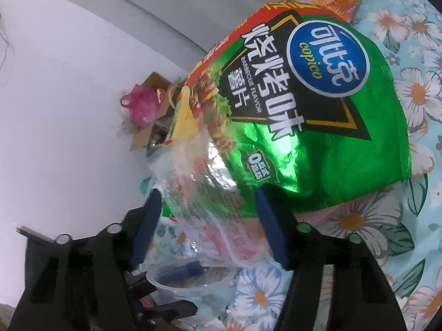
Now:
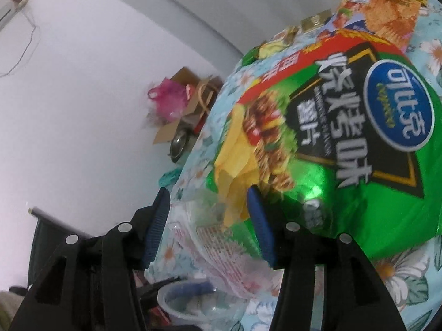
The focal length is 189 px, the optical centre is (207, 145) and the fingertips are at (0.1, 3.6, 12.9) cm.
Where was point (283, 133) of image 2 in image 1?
[217, 101]
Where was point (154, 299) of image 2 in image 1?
[145, 283]
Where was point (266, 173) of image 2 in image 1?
[208, 138]
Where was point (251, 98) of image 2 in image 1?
[194, 79]
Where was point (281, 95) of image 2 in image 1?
[216, 70]
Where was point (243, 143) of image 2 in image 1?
[190, 118]
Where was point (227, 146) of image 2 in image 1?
[179, 124]
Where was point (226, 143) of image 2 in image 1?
[178, 122]
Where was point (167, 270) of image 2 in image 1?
[150, 261]
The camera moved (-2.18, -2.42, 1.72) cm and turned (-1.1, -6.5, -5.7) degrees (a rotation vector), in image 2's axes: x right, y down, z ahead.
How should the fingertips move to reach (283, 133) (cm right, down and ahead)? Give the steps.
In image 1: (217, 101)
Lens distortion: too large to triangulate
Depth ≈ 11.3 cm
Right of the camera ≈ 4.8 cm
Down from the camera ≈ -0.8 cm
Offset = (right, down, depth) − fingertips = (4.8, -0.8, 11.3) − (0.1, 3.6, 12.9) = (4.7, -4.4, -1.6) cm
Between the fingers? no
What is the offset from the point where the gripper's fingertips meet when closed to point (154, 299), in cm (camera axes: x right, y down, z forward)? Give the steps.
In image 1: (145, 283)
Lens distortion: too large to triangulate
Depth ≈ 18.0 cm
Right of the camera ≈ -6.9 cm
Down from the camera ≈ 20.3 cm
Offset = (right, down, depth) − fingertips = (-6.9, 20.3, 18.0) − (0.1, 3.6, 12.9) = (-7.0, 16.7, 5.1) cm
Between the fingers? no
